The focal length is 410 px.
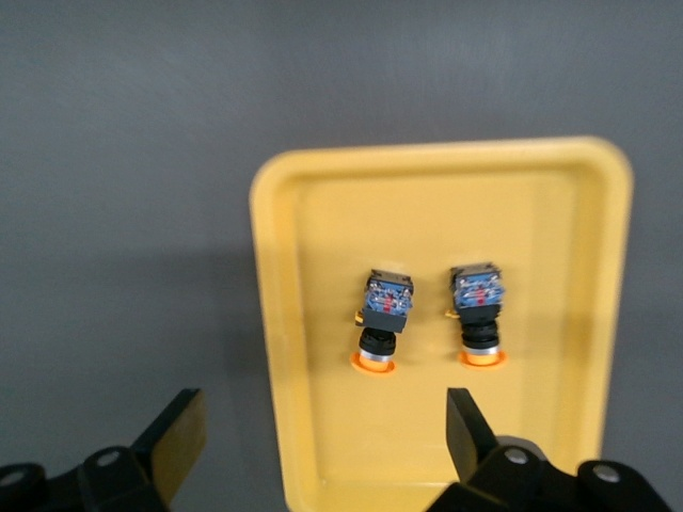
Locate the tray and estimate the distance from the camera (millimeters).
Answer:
(320, 213), 326 millimeters

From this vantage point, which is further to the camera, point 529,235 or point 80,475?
point 529,235

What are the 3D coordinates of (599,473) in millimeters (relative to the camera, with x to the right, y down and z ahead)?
(60, 51, 96)

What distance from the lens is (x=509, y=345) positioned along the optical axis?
34.5cm

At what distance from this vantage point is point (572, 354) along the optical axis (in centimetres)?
33.4

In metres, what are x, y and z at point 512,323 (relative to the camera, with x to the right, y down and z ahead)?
(0.139, 0.055, 0.340)

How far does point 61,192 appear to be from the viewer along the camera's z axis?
0.341 m

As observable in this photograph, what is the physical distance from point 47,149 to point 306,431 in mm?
323

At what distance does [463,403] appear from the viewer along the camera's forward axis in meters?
0.135

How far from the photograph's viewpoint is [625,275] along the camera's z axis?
0.326 metres

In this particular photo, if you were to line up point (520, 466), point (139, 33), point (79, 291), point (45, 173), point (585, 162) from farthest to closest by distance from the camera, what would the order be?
point (79, 291) → point (45, 173) → point (139, 33) → point (585, 162) → point (520, 466)

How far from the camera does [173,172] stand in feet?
1.083

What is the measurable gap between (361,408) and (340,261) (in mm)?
138

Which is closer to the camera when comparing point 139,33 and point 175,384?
point 139,33

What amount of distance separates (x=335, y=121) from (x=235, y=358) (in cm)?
22.3

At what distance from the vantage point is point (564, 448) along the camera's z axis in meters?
0.355

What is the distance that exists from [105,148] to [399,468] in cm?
38.0

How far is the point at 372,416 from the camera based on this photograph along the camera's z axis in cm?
37.2
